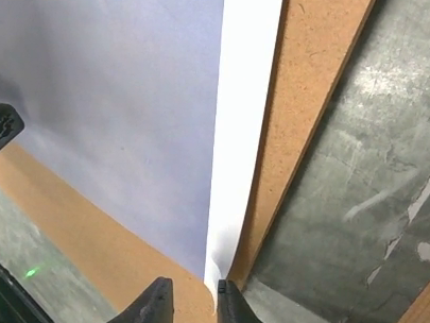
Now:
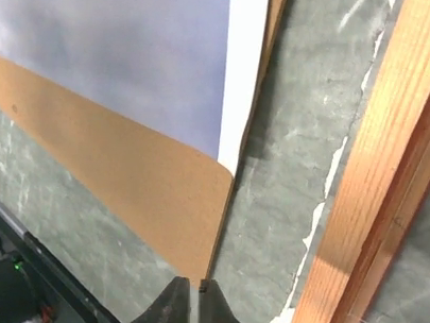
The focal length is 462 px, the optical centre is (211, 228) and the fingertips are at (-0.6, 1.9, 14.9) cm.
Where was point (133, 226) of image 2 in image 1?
[107, 298]
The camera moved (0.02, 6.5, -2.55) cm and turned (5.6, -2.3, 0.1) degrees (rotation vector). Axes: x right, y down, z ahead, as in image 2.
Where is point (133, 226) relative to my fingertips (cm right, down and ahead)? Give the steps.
Same point in image 1: (107, 298)
Lens distortion: small
With the camera's turn undone = (107, 298) rotated by (-5.6, 2.3, -0.1) degrees = (125, 344)
Shift in y = 344 - 226 = 118 px
Pixels from centre = 344 - 228 = 116 px
Depth = (focal length * move down - pixels from centre * move ahead) / shift = (462 * 6.5 - 116 * (-2.55)) / 118 = (3003 - (-295.8)) / 118 = 3298.8 / 118 = 28.0 cm
Right of the camera = (x - centre x) * depth / focal length = (133 - 211) * 28.0 / 462 = -4.7 cm
Down from the camera = (y - centre y) * depth / focal length = (226 - 228) * 28.0 / 462 = -0.1 cm
From the fingertips = (right, down, depth) - fingertips = (-4.7, -0.1, 28.0) - (-0.6, 1.9, 14.9) = (-4.1, -2.0, 13.1) cm
Between the fingers? no
